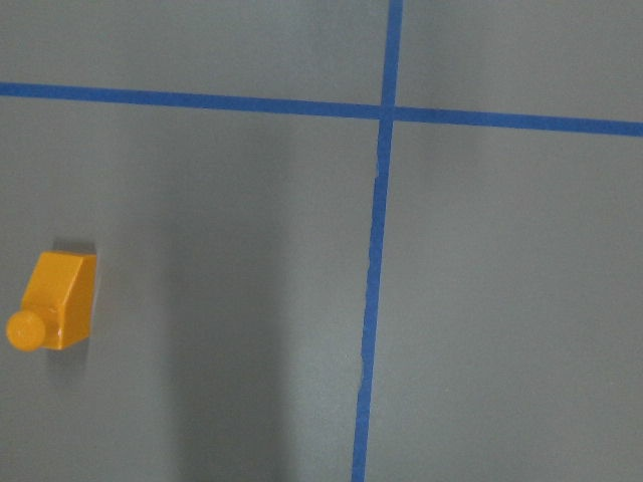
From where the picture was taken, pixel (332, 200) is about 34.1 cm away.
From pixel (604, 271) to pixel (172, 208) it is 32.1 cm.
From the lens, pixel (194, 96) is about 33.8 cm away.
